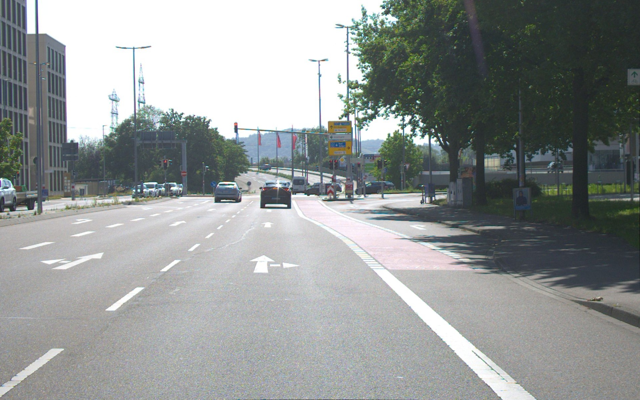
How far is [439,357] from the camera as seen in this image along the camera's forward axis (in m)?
10.1

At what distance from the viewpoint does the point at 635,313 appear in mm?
12413

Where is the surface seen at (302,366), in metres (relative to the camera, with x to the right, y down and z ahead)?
(-0.13, 1.39, 9.43)

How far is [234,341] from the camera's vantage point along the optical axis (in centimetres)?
1095

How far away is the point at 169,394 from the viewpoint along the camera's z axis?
26.6ft

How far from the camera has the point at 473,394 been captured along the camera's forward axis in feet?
26.9

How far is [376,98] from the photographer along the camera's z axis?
6833cm

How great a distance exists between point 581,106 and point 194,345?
108ft

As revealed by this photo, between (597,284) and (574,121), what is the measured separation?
2731 cm

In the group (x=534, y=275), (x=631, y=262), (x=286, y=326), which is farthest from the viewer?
(x=631, y=262)

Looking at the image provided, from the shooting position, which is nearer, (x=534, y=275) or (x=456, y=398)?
(x=456, y=398)

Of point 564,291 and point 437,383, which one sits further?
point 564,291

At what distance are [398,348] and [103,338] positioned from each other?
9.52ft

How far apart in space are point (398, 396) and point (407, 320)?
4.52 meters

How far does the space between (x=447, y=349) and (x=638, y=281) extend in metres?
7.30

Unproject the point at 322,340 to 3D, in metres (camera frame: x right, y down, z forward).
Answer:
(0.05, 1.39, 11.07)

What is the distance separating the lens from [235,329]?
1177 cm

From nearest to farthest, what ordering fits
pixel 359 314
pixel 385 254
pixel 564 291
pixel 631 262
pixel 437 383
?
pixel 437 383 → pixel 359 314 → pixel 564 291 → pixel 631 262 → pixel 385 254

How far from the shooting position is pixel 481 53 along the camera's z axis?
120 ft

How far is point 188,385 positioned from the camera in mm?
8585

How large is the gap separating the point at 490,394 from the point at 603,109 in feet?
113

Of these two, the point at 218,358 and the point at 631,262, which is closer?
the point at 218,358

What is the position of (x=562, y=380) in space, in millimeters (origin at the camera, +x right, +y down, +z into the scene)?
(1884, 1417, 8805)
